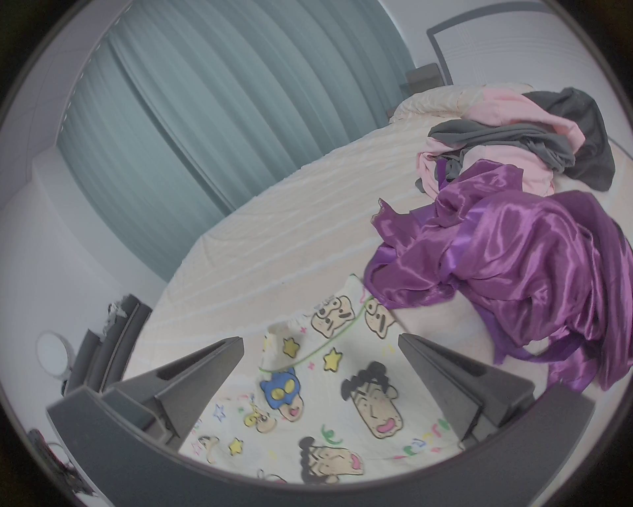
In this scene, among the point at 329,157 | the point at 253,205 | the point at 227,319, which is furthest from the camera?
the point at 253,205

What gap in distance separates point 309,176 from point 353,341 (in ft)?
2.095

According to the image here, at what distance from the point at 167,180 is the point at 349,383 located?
1.696 m

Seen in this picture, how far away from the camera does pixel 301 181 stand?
644 millimetres

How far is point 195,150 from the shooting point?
95.6 centimetres

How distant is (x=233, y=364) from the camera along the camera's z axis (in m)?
0.078

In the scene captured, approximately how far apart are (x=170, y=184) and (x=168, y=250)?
76.3cm

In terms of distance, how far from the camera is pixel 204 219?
1.292 m

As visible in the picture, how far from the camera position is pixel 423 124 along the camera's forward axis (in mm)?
467

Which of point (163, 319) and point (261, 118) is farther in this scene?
point (261, 118)

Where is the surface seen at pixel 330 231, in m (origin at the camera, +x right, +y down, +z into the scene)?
(0.025, -0.039, 0.308)

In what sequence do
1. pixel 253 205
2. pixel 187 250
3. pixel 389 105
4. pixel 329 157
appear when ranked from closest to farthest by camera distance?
pixel 329 157 < pixel 253 205 < pixel 389 105 < pixel 187 250

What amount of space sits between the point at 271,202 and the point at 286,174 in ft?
1.858

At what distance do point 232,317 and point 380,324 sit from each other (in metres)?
0.257

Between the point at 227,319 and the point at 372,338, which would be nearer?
the point at 372,338

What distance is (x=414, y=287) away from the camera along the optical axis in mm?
141

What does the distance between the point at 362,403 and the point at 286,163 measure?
4.065 ft

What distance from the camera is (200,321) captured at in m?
0.329

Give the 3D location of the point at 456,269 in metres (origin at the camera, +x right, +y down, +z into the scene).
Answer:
(0.103, 0.012, 0.104)

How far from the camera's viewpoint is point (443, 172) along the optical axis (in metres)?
0.188

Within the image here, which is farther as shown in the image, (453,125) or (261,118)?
(261,118)

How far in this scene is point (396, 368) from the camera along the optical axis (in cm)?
11.2

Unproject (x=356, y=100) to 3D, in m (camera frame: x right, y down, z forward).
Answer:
(0.253, -0.962, 0.843)
